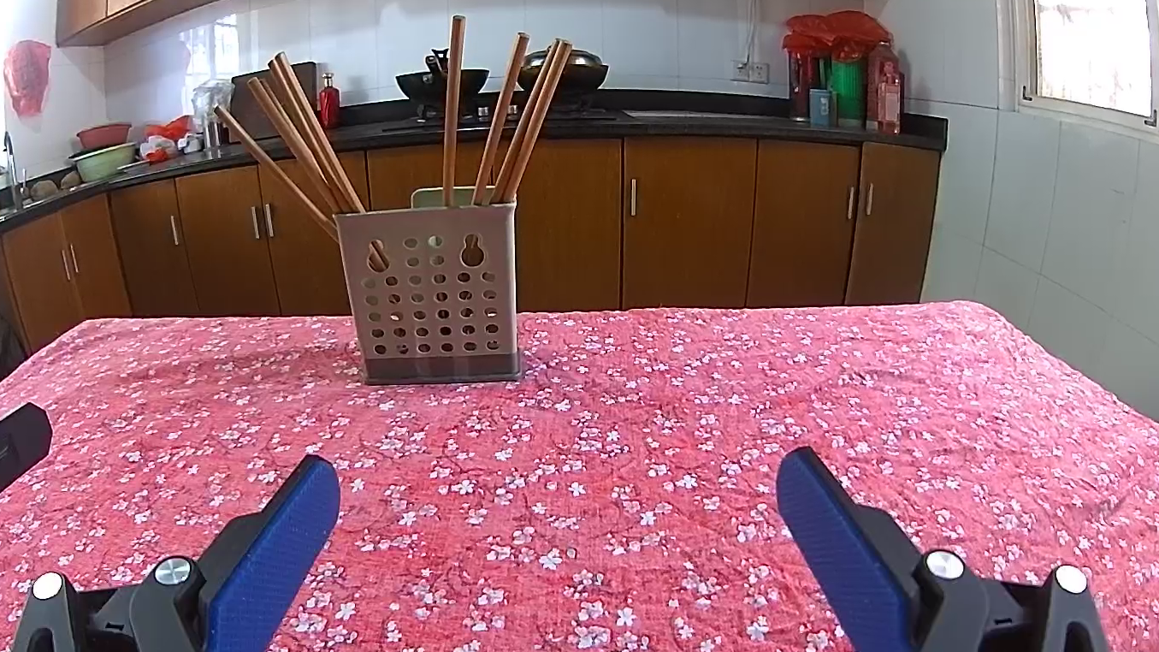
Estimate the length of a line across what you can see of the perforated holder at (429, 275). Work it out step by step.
Real size ~ 12.9 cm
Edge pixels: (348, 290), (515, 283)
Size in pixels = sqrt((515 - 348)**2 + (290 - 283)**2) = 167 px
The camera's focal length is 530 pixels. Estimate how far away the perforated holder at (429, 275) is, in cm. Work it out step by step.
Distance = focal length * real size / size in pixels = 530 * 12.9 / 167 = 40.9 cm
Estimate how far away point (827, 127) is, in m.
1.595
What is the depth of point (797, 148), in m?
1.477
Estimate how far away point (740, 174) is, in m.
1.511
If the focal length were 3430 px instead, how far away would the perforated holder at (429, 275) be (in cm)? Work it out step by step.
Distance = focal length * real size / size in pixels = 3430 * 12.9 / 167 = 265.0 cm
